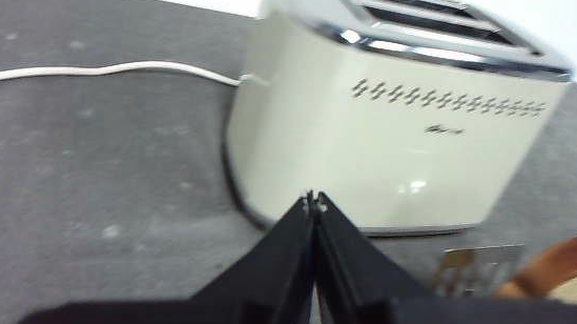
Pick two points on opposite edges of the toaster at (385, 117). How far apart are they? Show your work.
Real size ≈ 24.3 cm
Edge pixels: (241, 82), (525, 152)
Apparent size = √((525 − 241)² + (152 − 82)²) = 292 px
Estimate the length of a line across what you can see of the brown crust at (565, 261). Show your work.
Real size ≈ 1.8 cm
Edge pixels: (558, 243), (572, 278)
Apparent size = √((572 − 558)² + (278 − 243)²) = 38 px
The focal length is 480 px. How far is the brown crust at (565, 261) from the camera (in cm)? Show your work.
Depth = focal length × real size ÷ apparent size = 480 × 1.8 ÷ 38 = 22.7 cm
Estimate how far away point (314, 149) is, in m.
0.329
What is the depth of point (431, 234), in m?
0.442
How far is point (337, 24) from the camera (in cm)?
29.6
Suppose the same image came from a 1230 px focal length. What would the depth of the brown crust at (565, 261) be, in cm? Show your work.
Depth = focal length × real size ÷ apparent size = 1230 × 1.8 ÷ 38 = 58.3 cm
